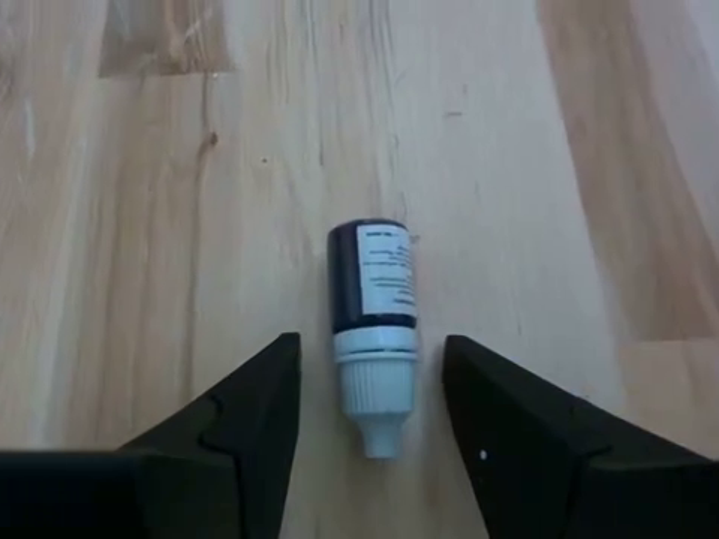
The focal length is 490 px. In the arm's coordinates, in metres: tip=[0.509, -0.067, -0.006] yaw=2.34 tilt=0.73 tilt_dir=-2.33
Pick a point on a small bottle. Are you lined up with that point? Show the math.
Small bottle: pixel (373, 330)
Where the gripper would land if lowered straight down: (375, 355)
Error right in the image: about 0.000 m
Error up in the image: about 0.003 m
Image right, in the arm's axes = (cos(yaw), sin(yaw)) = (cos(2.34), sin(2.34)) = (-0.696, 0.718)
Image up, in the arm's axes = (-sin(yaw), cos(yaw)) = (-0.718, -0.696)
Move = error right * image right + error up * image up = 0.000 * (-0.696, 0.718) + 0.003 * (-0.718, -0.696) = (-0.002, -0.002) m
Target = tip + move = (0.509, -0.067) + (-0.002, -0.002) = (0.507, -0.069) m
Distance to move = sqrt((-0.002)^2 + (-0.002)^2) = 0.003 m
Lined up (within 0.02 m)? 0.003 < 0.02, so yes
